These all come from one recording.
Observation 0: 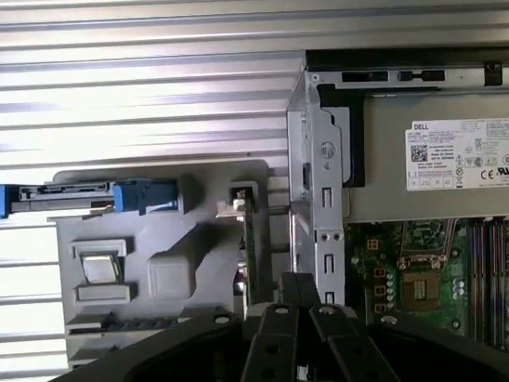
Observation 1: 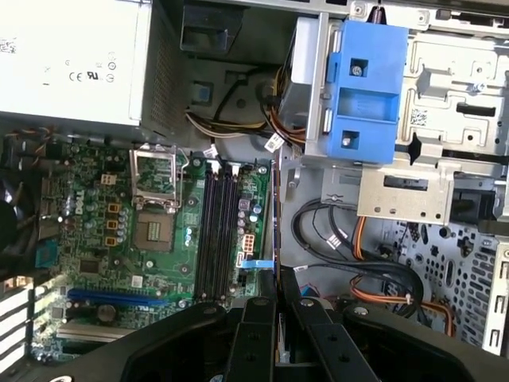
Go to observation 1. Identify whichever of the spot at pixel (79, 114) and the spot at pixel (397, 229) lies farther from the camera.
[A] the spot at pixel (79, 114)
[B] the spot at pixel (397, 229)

[B]

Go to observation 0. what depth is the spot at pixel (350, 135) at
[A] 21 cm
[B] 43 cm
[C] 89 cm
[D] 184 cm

[A]

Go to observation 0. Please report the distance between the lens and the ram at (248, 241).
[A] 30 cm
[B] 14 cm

[A]

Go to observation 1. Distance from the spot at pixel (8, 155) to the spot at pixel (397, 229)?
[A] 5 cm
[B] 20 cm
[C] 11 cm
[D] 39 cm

[D]

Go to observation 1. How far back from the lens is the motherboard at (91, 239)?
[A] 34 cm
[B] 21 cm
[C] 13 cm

[A]

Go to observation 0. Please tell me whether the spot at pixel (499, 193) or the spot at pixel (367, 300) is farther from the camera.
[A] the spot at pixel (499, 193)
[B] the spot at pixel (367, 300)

[B]

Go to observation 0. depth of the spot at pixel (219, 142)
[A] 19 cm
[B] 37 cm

[B]

